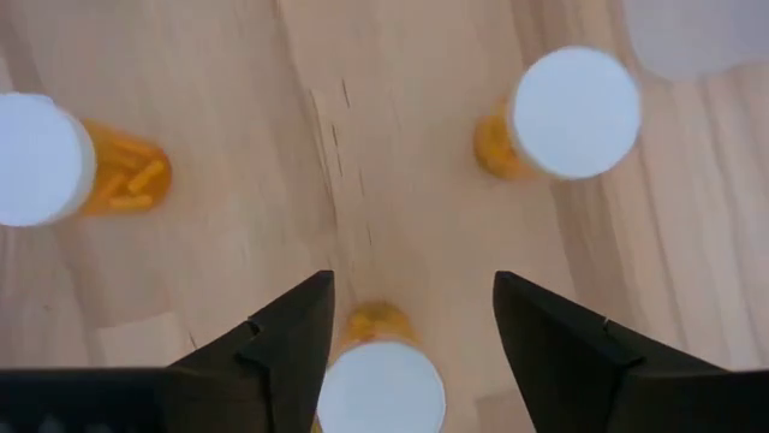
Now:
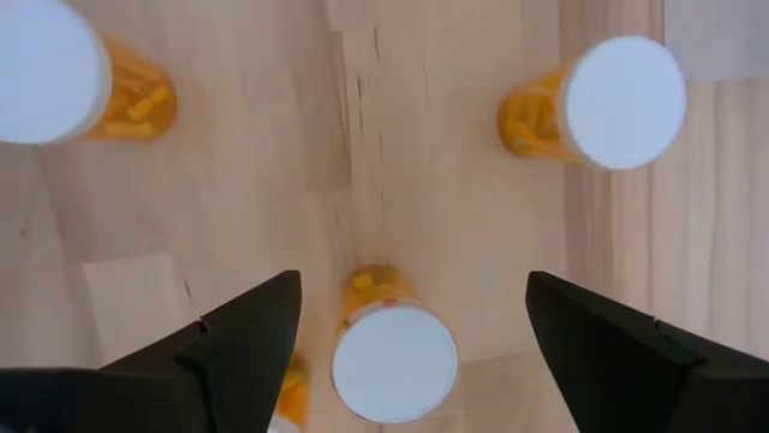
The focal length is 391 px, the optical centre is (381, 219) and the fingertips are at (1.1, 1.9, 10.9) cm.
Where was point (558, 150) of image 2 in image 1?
[521, 167]
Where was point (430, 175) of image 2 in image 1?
[414, 207]
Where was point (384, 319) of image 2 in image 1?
[362, 355]
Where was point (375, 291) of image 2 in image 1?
[365, 328]
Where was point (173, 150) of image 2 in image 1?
[171, 217]
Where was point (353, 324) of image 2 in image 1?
[333, 362]
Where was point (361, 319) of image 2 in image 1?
[342, 355]
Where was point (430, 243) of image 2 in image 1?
[423, 275]
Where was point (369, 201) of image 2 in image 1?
[357, 241]
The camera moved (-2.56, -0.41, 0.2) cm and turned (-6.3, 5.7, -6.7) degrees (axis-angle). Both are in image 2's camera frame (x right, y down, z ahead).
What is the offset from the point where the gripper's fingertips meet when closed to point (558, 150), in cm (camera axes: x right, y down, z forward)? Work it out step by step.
Match in image 1: (521, 167)
Lens distortion: small
Corrected for the turn = (521, 167) rotated by (6.3, -5.7, 6.7) degrees = (488, 139)
Shift in x = 488 - 558 = -70 px
Pixels from centre = 488 - 381 = 107 px
Depth = (focal length * move right - pixels from centre * move ahead) / shift = (391 * (-2.56) - 107 * 0.2) / (-70) = (-1000.96 - 21.4) / (-70) = -1022.36 / (-70) = 14.6 cm
Right of the camera = (x - centre x) * depth / focal length = (558 - 381) * 14.6 / 391 = 6.6 cm
Down from the camera = (y - centre y) * depth / focal length = (150 - 219) * 14.6 / 391 = -2.6 cm
Offset = (right, down, depth) - fingertips = (6.6, -2.6, 14.6) - (1.1, 1.9, 10.9) = (5.5, -4.5, 3.7) cm
Would closing now pinch that exact spot? no
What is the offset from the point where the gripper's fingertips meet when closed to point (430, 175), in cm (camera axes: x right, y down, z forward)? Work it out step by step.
Match in image 1: (414, 207)
Lens distortion: small
Corrected for the turn = (414, 207) rotated by (6.3, -5.7, 6.7) degrees = (379, 166)
Shift in x = 379 - 430 = -51 px
Pixels from centre = 379 - 381 = -2 px
Depth = (focal length * move right - pixels from centre * move ahead) / shift = (391 * (-2.56) - (-2) * 0.2) / (-51) = (-1000.96 - (-0.4)) / (-51) = -1000.56 / (-51) = 19.6 cm
Right of the camera = (x - centre x) * depth / focal length = (430 - 381) * 19.6 / 391 = 2.5 cm
Down from the camera = (y - centre y) * depth / focal length = (175 - 219) * 19.6 / 391 = -2.2 cm
Offset = (right, down, depth) - fingertips = (2.5, -2.2, 19.6) - (1.1, 1.9, 10.9) = (1.4, -4.1, 8.7) cm
Would closing now pinch that exact spot? no
